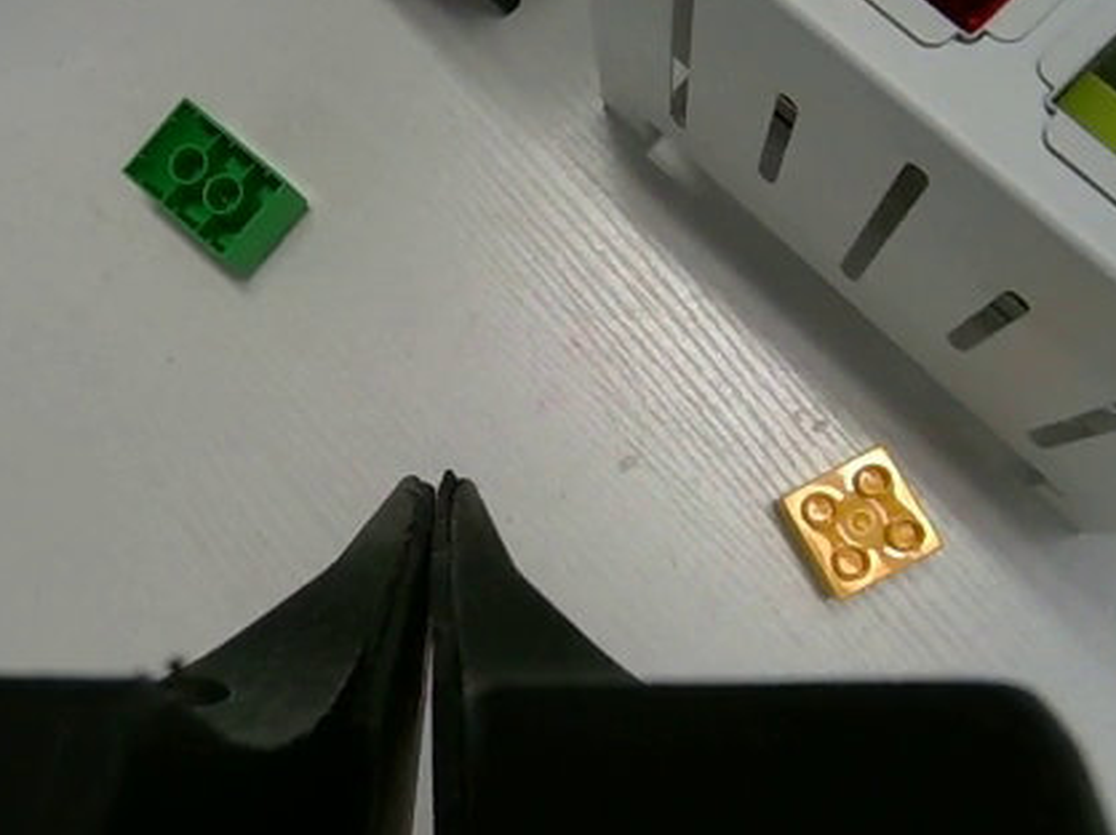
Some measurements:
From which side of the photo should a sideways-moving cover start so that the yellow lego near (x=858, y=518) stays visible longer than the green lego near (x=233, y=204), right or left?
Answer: Left
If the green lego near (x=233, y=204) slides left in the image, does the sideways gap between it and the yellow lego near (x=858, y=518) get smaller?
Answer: No
